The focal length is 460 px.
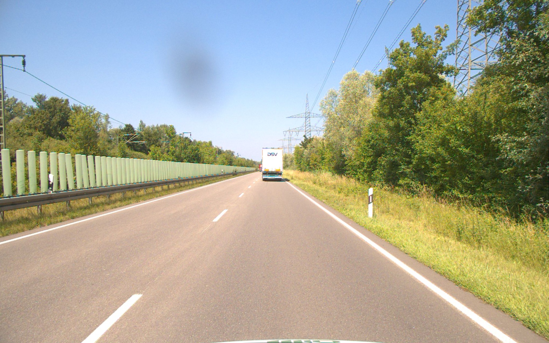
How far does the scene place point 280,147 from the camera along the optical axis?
55472 mm

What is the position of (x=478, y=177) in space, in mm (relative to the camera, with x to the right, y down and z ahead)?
(7399, 310, 17123)

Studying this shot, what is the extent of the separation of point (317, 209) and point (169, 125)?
32.5m

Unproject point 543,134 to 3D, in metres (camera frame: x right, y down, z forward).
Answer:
(6.71, -0.83, 11.70)

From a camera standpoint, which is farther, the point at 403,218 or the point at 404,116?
the point at 404,116

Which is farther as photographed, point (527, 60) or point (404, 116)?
point (404, 116)

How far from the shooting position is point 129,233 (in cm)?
1106

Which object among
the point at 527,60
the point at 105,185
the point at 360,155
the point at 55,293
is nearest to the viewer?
the point at 55,293

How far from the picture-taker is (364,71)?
145ft

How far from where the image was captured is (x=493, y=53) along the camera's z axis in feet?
42.6

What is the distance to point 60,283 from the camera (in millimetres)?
6217

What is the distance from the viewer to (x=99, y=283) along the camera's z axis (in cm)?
625

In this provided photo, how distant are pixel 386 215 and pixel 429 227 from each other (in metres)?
3.05

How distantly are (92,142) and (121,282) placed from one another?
70.0 feet

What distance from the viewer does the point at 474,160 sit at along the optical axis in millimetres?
17200

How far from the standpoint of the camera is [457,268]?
687cm

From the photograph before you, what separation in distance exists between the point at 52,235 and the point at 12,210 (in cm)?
205

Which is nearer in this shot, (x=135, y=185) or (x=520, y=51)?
(x=520, y=51)

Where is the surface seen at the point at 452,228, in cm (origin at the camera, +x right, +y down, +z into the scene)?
(431, 141, 1147)

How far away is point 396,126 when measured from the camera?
2643 cm

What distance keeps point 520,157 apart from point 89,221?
40.3 feet

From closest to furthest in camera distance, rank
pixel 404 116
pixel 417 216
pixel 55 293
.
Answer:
pixel 55 293 < pixel 417 216 < pixel 404 116

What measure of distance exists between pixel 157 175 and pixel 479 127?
1903 centimetres
